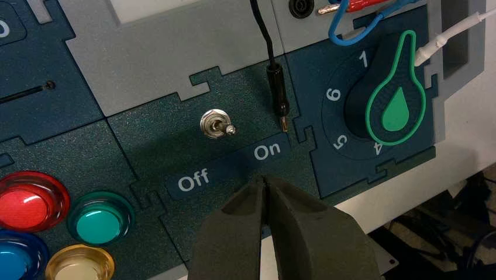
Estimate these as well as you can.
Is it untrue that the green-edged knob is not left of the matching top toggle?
No
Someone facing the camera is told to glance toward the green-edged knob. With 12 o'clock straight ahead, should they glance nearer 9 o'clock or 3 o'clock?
9 o'clock
